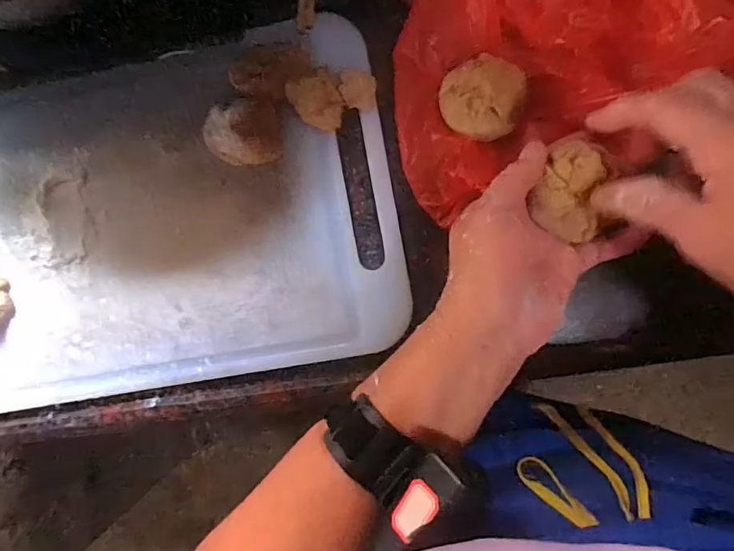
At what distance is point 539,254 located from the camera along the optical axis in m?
0.314

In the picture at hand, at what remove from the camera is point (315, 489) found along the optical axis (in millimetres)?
279

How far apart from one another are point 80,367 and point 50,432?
74mm

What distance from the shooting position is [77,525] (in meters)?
0.787

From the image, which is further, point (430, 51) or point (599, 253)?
point (430, 51)

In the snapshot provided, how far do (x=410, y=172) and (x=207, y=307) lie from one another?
20.4 centimetres

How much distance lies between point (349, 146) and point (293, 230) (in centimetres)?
8.3

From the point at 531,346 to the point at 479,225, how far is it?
2.95 inches

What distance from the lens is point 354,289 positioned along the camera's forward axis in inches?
16.82

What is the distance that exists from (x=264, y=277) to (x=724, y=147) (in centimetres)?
31.9

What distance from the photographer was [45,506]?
2.331 ft

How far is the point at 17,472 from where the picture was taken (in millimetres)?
669

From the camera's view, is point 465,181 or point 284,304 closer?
point 465,181

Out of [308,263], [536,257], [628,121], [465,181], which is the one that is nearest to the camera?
[628,121]

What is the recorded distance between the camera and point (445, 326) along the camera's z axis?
28.9 centimetres

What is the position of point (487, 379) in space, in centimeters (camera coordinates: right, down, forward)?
(6.7, 5.8, 29.0)

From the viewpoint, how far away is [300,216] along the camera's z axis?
43.0 cm

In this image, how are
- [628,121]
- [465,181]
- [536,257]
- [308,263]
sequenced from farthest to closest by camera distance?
[308,263]
[465,181]
[536,257]
[628,121]

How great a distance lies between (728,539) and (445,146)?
301mm

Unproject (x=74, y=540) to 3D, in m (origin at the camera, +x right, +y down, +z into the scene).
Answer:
(-0.448, 0.405, 0.778)

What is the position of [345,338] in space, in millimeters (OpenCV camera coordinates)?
(-18, 52, 426)

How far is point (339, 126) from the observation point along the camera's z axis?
16.71 inches

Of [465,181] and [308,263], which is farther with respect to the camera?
[308,263]
